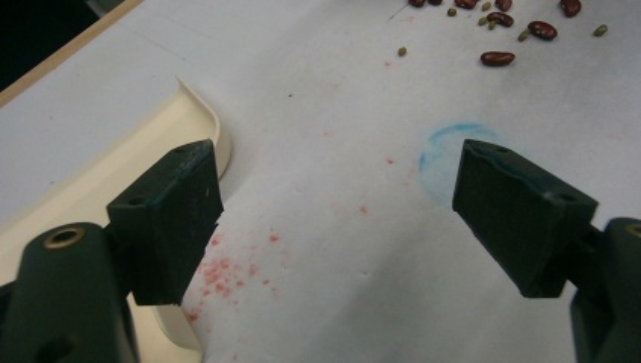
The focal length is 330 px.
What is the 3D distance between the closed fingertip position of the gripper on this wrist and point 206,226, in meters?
0.044

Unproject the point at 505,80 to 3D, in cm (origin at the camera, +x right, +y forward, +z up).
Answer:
(9.7, 17.1, 5.3)

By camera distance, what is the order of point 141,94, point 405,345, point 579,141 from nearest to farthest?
1. point 405,345
2. point 579,141
3. point 141,94

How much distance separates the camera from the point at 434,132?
6.58 inches

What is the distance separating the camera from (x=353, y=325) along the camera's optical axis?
0.430ft

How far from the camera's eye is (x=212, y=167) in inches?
3.99

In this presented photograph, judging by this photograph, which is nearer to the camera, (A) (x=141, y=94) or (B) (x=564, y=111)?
(B) (x=564, y=111)

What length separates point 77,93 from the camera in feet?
0.962

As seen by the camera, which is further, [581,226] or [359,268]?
[359,268]

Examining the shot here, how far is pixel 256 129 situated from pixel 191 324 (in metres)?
0.114

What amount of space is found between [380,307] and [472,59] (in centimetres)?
14.5

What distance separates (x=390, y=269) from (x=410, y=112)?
87mm

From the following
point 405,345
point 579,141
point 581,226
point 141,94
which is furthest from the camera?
point 141,94

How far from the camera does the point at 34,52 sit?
134.7cm

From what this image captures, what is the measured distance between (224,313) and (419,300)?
86mm

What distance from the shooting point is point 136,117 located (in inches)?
9.75

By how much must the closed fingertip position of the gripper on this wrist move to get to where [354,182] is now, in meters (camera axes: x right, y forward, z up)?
(0.012, 0.057, -0.005)

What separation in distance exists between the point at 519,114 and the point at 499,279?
8.3cm

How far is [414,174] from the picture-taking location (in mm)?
158

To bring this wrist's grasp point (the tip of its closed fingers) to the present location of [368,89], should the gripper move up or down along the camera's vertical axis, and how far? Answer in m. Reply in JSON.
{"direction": "up", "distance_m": 0.050}

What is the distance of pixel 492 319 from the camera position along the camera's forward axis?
0.390ft

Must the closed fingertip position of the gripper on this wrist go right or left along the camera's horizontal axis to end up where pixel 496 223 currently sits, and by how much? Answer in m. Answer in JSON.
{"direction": "right", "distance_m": 0.042}

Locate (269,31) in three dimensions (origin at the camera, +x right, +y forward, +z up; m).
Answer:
(-0.040, 0.258, 0.119)

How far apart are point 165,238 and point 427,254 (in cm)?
10.3

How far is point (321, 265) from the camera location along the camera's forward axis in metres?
0.148

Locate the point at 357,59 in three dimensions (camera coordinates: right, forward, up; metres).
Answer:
(0.024, 0.212, 0.079)

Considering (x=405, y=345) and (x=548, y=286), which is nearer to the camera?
(x=548, y=286)
